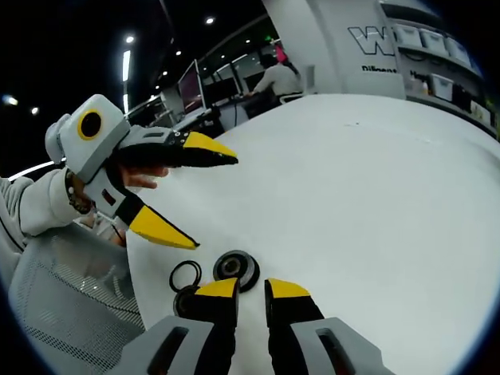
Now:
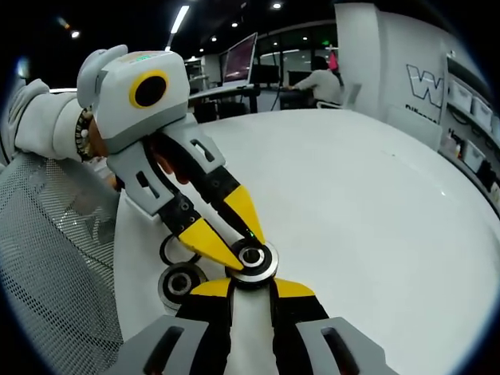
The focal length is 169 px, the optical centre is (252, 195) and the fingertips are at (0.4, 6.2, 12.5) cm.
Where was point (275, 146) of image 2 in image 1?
[242, 160]
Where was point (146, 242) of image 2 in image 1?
[158, 275]
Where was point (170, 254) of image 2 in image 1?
[177, 282]
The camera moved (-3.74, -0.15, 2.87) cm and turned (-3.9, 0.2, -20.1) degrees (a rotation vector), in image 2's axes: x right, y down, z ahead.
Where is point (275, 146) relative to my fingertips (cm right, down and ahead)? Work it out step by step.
Same point in image 1: (242, 160)
Lens distortion: small
With the camera's turn undone = (242, 160) rotated by (3.9, -0.2, 20.1) degrees = (256, 147)
Parallax in x = 256 - 275 = -19 px
Pixels from centre = 256 - 252 = 4 px
Depth = (focal length · move right - pixels from centre · move ahead) / parallax = (169 · (-3.74) - 4 · 2.87) / (-19) = (-632.06 - 11.48) / (-19) = -643.54 / (-19) = 33.9 cm
Right of the camera ≈ 4.8 cm
Down from the camera ≈ -10.3 cm
From the fingertips = (right, down, depth) - fingertips = (4.8, -10.3, 33.9) - (0.4, 6.2, 12.5) = (4.4, -16.5, 21.4) cm
If I closed now, would that point be between the fingertips? no
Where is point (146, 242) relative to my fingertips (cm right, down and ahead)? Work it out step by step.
Same point in image 1: (158, 275)
Lens distortion: too large to triangulate
Estimated depth ≈ 15.6 cm
Right of the camera ≈ -11.8 cm
Down from the camera ≈ 5.1 cm
From the fingertips = (right, down, depth) - fingertips = (-11.8, 5.1, 15.6) - (0.4, 6.2, 12.5) = (-12.2, -1.1, 3.1) cm
If I closed now, would that point be between the fingertips? no
